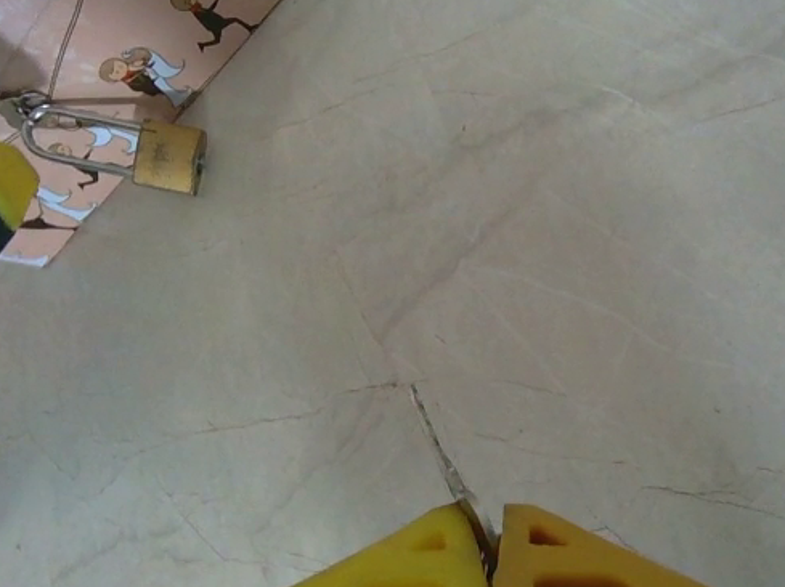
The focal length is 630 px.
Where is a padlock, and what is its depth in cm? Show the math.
Location: (170, 149)
Edges: (21, 128), (202, 163)
Size in the image = sqrt((202 - 21)^2 + (163 - 128)^2) = 184 px
Physical size ≈ 8.0 cm
Distance from the camera = focal length * physical size / size in the image = 630 * 8.0 / 184 = 27.4 cm
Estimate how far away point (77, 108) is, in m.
0.281
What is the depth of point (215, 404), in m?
0.260
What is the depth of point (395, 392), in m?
0.210
